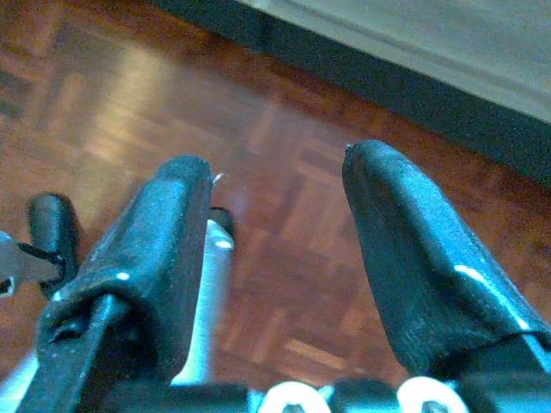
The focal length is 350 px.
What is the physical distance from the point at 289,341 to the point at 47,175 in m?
0.57

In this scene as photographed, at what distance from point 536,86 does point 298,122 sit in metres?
0.36

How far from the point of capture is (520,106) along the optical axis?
45.2cm

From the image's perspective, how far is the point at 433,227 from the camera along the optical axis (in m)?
0.06

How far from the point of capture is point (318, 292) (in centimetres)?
69.2

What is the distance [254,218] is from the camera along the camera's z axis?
2.216 ft

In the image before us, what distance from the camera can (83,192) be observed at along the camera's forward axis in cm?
66.4

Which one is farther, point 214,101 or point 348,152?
point 214,101

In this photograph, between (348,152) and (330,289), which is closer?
(348,152)

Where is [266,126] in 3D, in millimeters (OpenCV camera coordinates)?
(-12, -142, 649)

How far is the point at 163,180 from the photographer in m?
0.07

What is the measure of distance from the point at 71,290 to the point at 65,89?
71.8 centimetres

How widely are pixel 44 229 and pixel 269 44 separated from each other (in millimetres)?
516

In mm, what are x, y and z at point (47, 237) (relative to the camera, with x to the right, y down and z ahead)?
(-396, 62, 613)

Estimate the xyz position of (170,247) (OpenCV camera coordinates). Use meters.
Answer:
(-0.018, 0.008, 0.060)

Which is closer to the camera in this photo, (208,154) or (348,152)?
(348,152)

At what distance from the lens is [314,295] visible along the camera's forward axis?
0.69m

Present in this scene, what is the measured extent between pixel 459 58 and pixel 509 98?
99mm

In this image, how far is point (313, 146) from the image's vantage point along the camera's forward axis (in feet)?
2.15

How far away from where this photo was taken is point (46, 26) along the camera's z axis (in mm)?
633

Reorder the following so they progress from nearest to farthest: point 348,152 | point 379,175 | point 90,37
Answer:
point 379,175 < point 348,152 < point 90,37

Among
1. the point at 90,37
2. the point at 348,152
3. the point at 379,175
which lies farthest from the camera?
the point at 90,37

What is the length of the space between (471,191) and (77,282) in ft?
2.45
